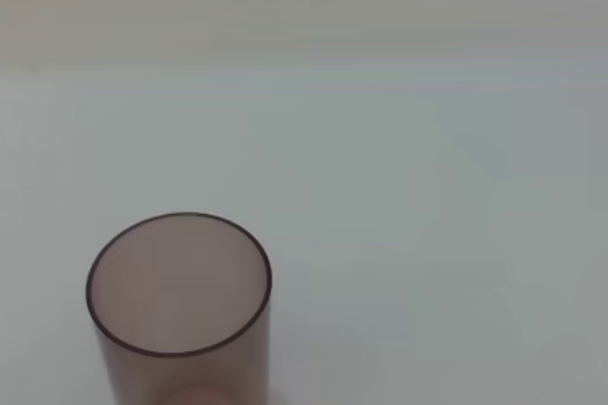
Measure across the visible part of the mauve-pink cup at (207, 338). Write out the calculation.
Real span ≈ 6.4 cm
Edges: (98, 338), (268, 338)
Span in pixels = 268 - 98 = 170 px
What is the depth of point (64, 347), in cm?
44.8
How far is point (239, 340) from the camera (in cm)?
34.0
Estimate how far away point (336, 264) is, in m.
0.483
